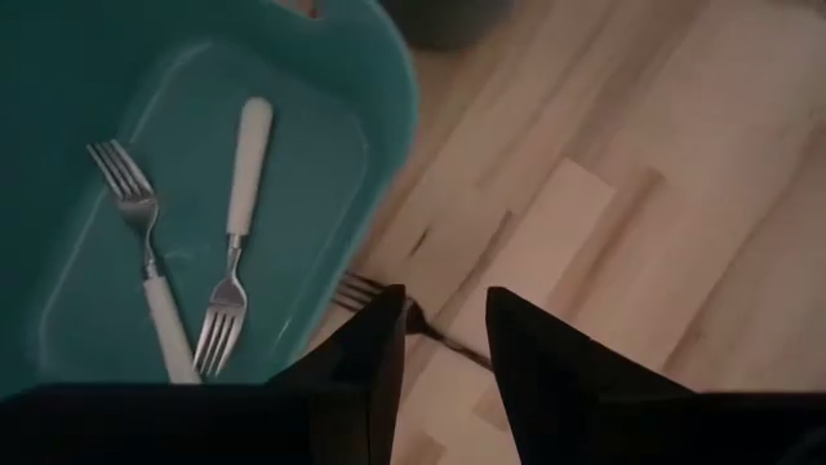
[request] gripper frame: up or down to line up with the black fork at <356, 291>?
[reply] down
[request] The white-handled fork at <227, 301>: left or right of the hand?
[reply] left
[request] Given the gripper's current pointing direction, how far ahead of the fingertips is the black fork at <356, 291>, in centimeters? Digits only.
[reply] 14.3
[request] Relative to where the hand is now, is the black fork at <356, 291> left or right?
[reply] left
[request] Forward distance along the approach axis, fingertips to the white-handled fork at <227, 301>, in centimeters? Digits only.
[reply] 13.5
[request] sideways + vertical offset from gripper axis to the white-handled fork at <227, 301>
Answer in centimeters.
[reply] 12.9 to the left, then 7.2 down
